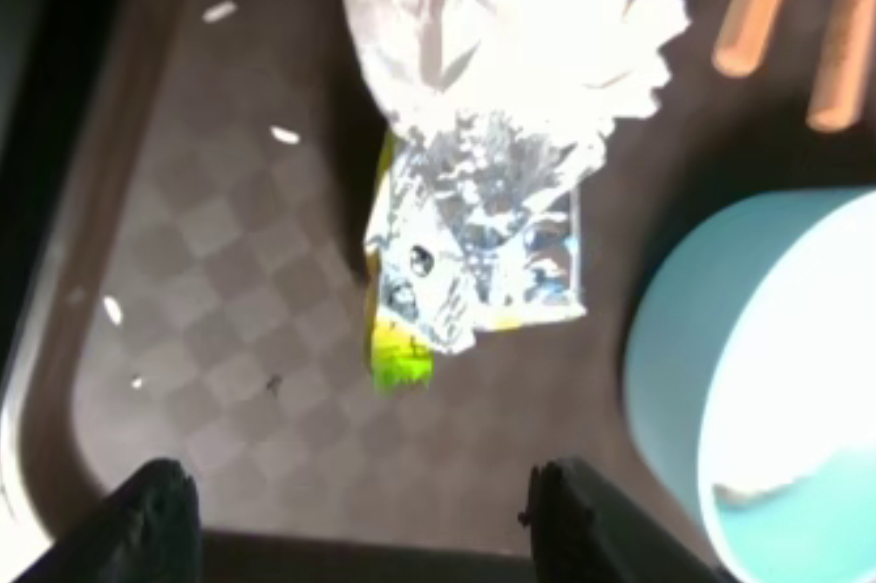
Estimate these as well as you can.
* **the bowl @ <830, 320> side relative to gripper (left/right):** right
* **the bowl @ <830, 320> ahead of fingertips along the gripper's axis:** 0.15 meters
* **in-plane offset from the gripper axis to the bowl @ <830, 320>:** right 0.15 meters, then down 0.08 meters
